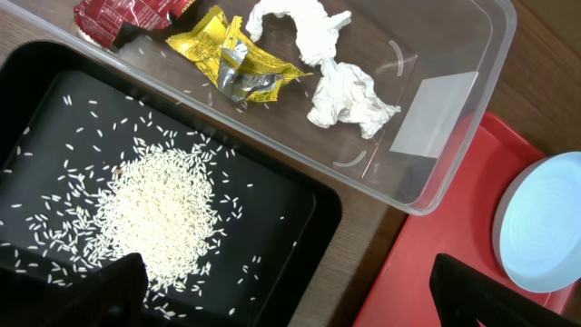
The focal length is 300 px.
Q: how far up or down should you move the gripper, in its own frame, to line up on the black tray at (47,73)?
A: Up: 37 mm.
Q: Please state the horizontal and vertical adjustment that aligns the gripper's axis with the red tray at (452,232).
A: Right: 195 mm, then down: 157 mm.
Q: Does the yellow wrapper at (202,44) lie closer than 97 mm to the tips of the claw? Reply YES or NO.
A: NO.
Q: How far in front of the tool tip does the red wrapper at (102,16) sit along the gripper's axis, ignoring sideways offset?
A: 169 mm.
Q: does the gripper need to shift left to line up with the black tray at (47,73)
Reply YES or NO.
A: YES.
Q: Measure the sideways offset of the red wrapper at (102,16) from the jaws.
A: Left: 139 mm.
